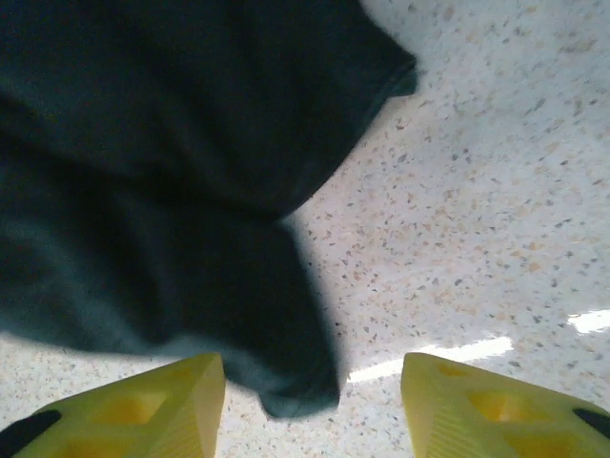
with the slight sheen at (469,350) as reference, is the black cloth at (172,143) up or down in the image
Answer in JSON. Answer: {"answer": "up"}
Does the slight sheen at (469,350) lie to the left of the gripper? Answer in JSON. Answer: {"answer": false}
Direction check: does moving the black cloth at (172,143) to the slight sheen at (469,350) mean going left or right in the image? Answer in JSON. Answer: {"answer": "right"}
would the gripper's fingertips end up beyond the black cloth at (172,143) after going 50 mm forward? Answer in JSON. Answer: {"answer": false}
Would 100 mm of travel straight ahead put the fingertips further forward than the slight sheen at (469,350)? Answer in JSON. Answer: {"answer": true}
